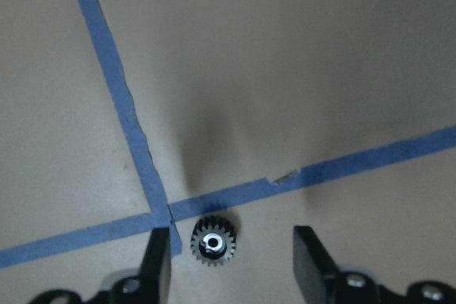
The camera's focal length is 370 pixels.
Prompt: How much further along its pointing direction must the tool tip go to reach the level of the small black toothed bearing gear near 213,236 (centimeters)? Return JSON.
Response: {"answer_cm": 1.6}

